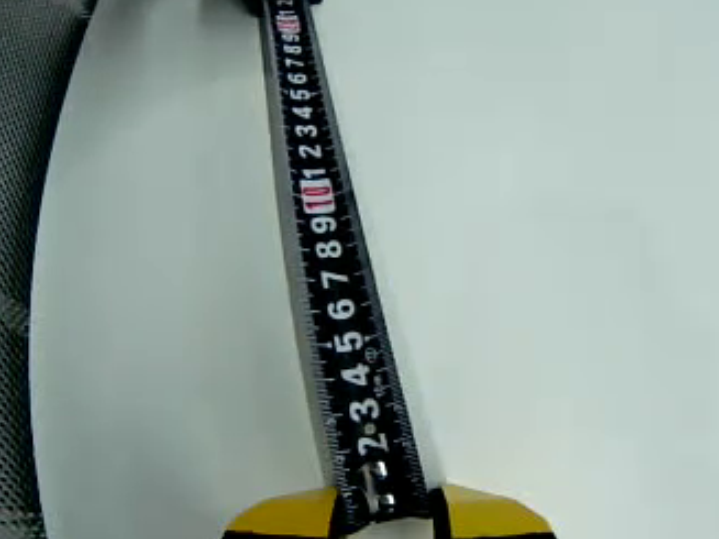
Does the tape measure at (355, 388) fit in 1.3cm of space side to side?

No

